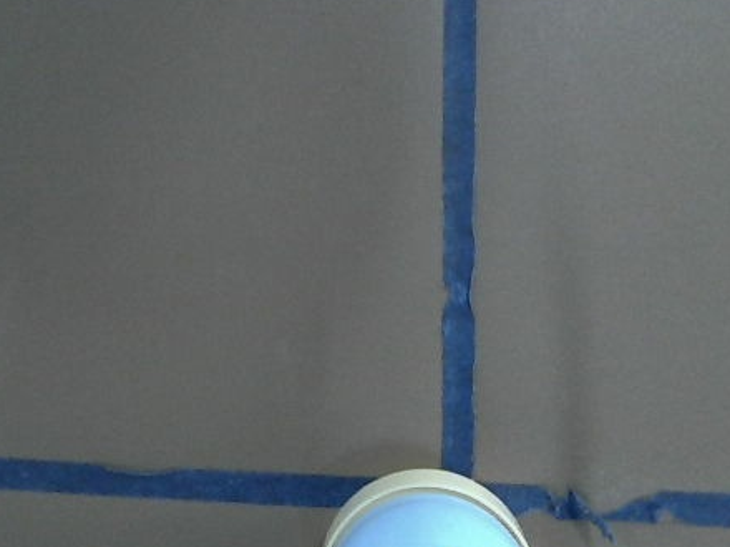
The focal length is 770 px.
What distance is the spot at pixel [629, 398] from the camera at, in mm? 237 mm
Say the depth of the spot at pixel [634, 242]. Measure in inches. 9.3 in
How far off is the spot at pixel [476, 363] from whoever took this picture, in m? 0.238 m
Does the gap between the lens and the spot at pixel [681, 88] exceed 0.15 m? Yes
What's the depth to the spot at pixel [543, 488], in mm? 238 mm
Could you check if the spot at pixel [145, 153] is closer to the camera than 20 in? Yes
